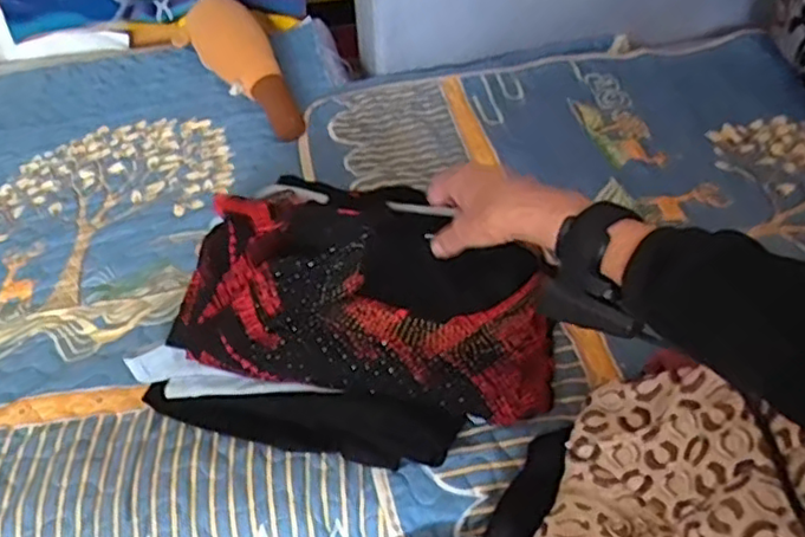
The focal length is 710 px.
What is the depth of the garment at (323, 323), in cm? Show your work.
Edges: (144, 393), (554, 393)
Physical size ≈ 34.1 cm
Size in pixels = 554 - 144 = 410 px
Depth = focal length × physical size / size in pixels = 710 × 34.1 / 410 = 59.1 cm
